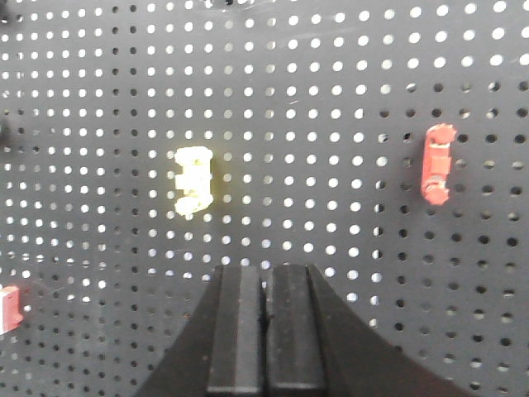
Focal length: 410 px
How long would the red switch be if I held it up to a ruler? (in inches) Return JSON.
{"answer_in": 2.0}

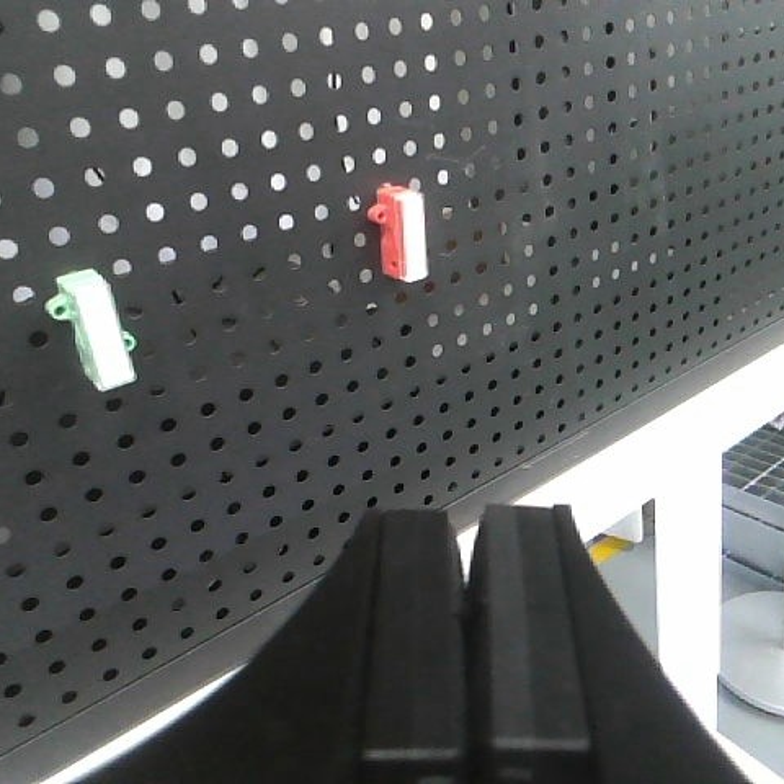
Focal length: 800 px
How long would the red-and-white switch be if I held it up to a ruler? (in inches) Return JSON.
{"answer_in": 1.6}

